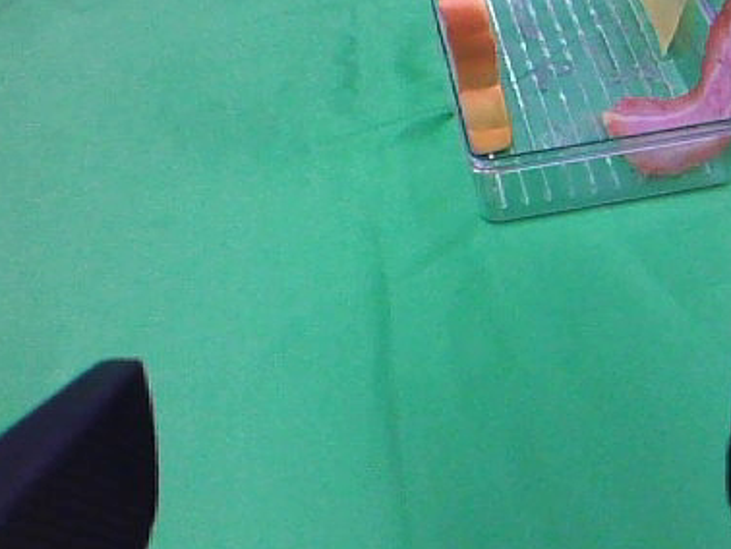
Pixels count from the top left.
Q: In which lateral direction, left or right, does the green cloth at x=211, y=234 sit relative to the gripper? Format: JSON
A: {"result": "left"}
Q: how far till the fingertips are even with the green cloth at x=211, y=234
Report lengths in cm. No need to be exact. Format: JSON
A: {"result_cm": 31}
